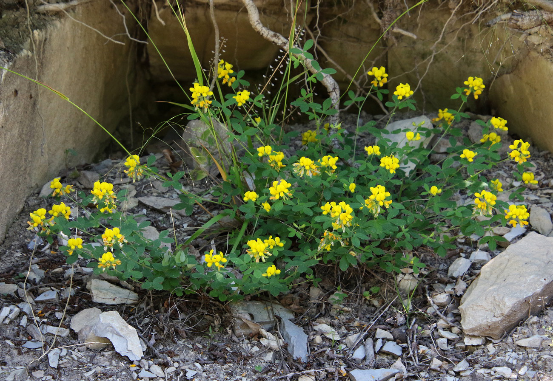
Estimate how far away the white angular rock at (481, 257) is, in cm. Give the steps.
Opposite edges: (470, 256), (490, 258)
True size ≈ 2.6 cm
Size in pixels = sqrt((490 - 470)^2 + (258 - 256)^2) = 20 px
Focal length ≈ 1560 px
Distance = focal length * true size / size in pixels = 1560 * 2.6 / 20 = 202.8 cm
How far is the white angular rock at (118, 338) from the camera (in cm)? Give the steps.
Opposite edges: (97, 321), (143, 356)
True size ≈ 6.7 cm
Size in pixels = sqrt((143 - 97)^2 + (356 - 321)^2) = 58 px
Distance = focal length * true size / size in pixels = 1560 * 6.7 / 58 = 180.2 cm
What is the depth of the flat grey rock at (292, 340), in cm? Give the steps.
Opposite edges: (287, 318), (305, 362)
True size ≈ 5.7 cm
Size in pixels = sqrt((305 - 287)^2 + (362 - 318)^2) = 48 px
Distance = focal length * true size / size in pixels = 1560 * 5.7 / 48 = 185.2 cm
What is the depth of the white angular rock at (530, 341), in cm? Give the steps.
Opposite edges: (515, 343), (549, 338)
True size ≈ 4.0 cm
Size in pixels = sqrt((549 - 515)^2 + (343 - 338)^2) = 34 px
Distance = focal length * true size / size in pixels = 1560 * 4.0 / 34 = 183.5 cm
